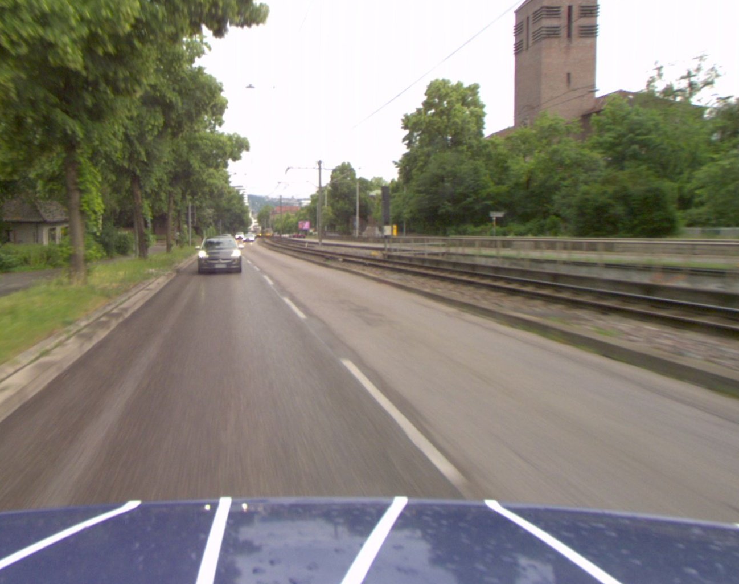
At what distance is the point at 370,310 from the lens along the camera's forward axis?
37.2 ft

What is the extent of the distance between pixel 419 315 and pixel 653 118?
50.1 meters

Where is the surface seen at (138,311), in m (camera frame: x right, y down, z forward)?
(-4.88, 0.46, 10.19)

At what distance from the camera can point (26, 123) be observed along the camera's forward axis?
9043mm

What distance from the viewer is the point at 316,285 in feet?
51.8

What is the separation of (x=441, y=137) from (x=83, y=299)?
5616 centimetres

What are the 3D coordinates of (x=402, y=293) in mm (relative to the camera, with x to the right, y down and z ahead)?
(647, -7, 13959)

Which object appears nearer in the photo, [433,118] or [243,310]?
[243,310]

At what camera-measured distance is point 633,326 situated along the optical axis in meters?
9.57

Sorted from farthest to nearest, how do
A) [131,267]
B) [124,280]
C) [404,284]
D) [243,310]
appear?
1. [131,267]
2. [404,284]
3. [124,280]
4. [243,310]

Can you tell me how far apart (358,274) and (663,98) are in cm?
5347

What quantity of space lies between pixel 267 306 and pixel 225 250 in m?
8.31

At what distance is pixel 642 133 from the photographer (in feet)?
169

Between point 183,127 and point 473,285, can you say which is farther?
point 183,127

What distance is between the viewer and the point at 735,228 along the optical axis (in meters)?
35.6

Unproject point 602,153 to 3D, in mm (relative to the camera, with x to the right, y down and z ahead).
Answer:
(19607, -12633, 52759)

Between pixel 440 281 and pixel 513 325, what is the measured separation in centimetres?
666

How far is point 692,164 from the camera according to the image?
179 feet

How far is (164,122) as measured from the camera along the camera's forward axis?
18845 mm

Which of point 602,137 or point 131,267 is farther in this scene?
point 602,137

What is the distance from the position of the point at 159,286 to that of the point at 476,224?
44.5 meters

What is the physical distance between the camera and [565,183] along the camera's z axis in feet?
166

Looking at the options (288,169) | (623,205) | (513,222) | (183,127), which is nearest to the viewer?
(183,127)
